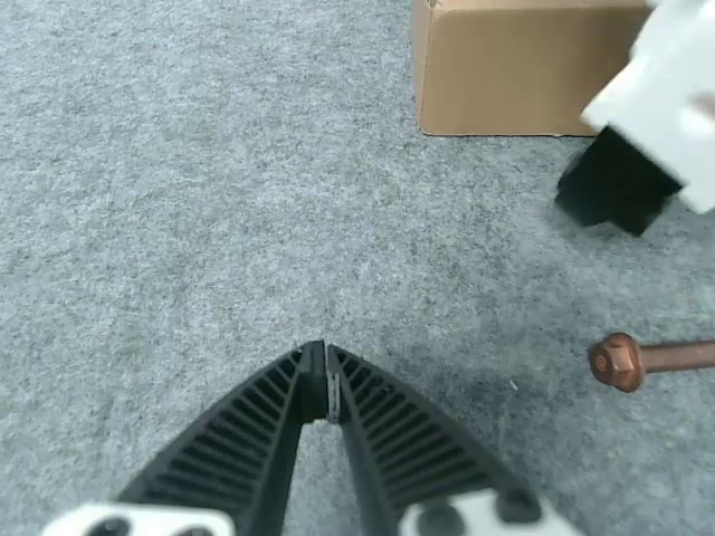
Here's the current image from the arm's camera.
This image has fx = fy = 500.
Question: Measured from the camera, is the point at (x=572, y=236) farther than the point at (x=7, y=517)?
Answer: yes

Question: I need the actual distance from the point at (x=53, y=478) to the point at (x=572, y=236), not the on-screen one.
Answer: 22.0 cm

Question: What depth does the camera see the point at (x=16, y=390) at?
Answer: 19.0 cm

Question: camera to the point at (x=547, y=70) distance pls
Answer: 22.1 cm

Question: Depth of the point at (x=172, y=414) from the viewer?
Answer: 18.4 cm

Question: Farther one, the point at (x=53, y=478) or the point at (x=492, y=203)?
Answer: the point at (x=492, y=203)

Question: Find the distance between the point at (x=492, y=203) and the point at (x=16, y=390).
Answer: 20.8 cm

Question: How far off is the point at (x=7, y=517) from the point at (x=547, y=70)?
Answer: 26.8 cm

